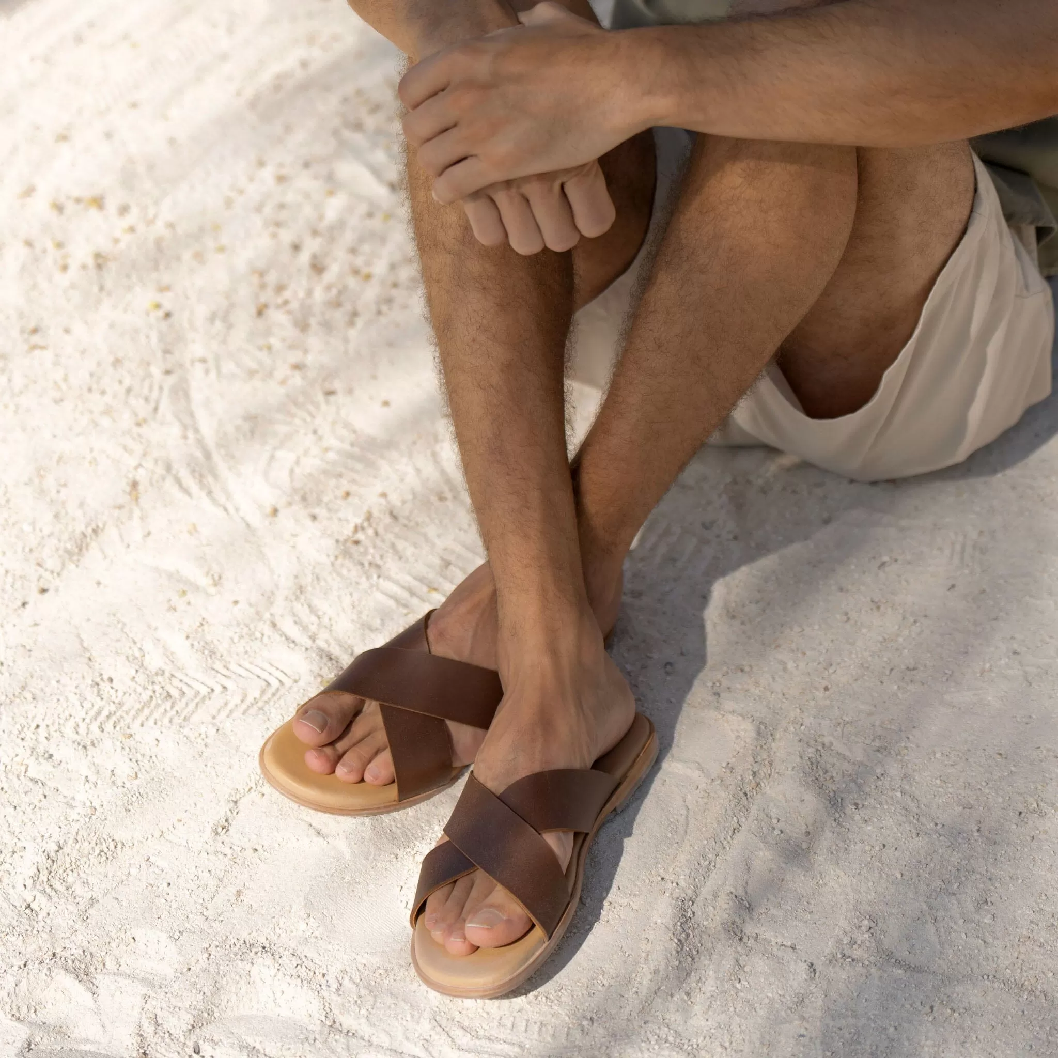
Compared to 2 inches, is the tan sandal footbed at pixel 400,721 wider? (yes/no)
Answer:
yes
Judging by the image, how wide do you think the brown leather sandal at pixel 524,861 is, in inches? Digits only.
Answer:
4.0
